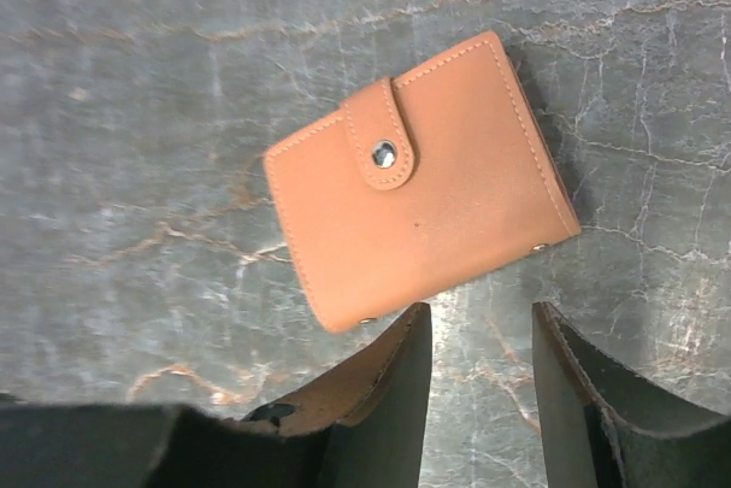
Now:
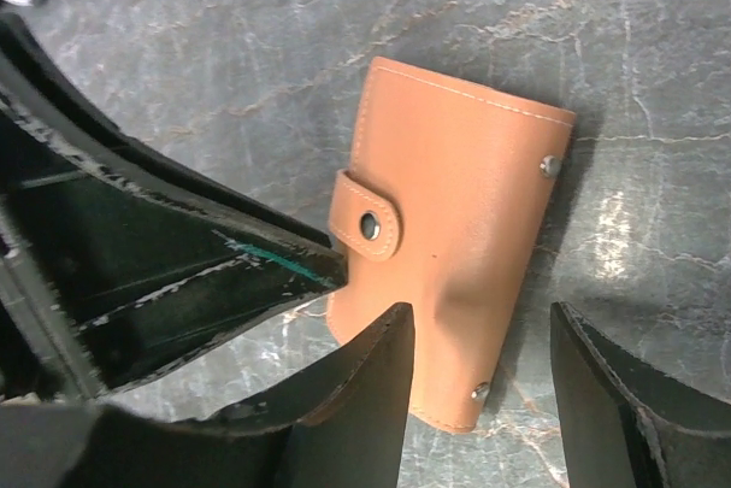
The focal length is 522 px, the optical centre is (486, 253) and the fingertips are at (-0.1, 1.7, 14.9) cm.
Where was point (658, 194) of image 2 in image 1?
[647, 198]
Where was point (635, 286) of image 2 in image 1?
[617, 266]
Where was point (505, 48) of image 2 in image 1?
[534, 52]
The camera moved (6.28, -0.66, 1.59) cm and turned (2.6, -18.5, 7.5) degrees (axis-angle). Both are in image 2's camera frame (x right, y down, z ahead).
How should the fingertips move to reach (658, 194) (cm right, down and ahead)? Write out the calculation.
Match in image 1: (647, 198)
Lens distortion: small
Corrected for the turn = (647, 198) rotated by (-2.6, 18.5, -7.5) degrees = (849, 178)
Parallax in x = 849 − 658 = 191 px
Pixels from centre = 849 − 486 = 363 px
Depth = (focal length × move right − pixels from centre × move ahead) / parallax = (522 × 6.28 − 363 × 1.59) / 191 = (3278.16 − 577.17) / 191 = 2700.99 / 191 = 14.1 cm
Right of the camera = (x − centre x) × depth / focal length = (658 − 486) × 14.1 / 522 = 4.6 cm
Down from the camera = (y − centre y) × depth / focal length = (194 − 253) × 14.1 / 522 = -1.6 cm
Offset = (right, down, depth) − fingertips = (4.6, -1.6, 14.1) − (-0.1, 1.7, 14.9) = (4.7, -3.3, -0.8) cm
Would closing now pinch that exact spot? no
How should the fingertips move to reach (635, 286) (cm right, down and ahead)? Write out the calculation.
Match in image 1: (617, 266)
Lens distortion: small
Corrected for the turn = (617, 266) rotated by (-2.6, 18.5, -7.5) degrees = (822, 262)
Parallax in x = 822 − 635 = 187 px
Pixels from centre = 822 − 486 = 336 px
Depth = (focal length × move right − pixels from centre × move ahead) / parallax = (522 × 6.28 − 336 × 1.59) / 187 = (3278.16 − 534.24) / 187 = 2743.92 / 187 = 14.7 cm
Right of the camera = (x − centre x) × depth / focal length = (635 − 486) × 14.7 / 522 = 4.2 cm
Down from the camera = (y − centre y) × depth / focal length = (286 − 253) × 14.7 / 522 = 0.9 cm
Offset = (right, down, depth) − fingertips = (4.2, 0.9, 14.7) − (-0.1, 1.7, 14.9) = (4.3, -0.8, -0.2) cm
Would closing now pinch that exact spot? maybe
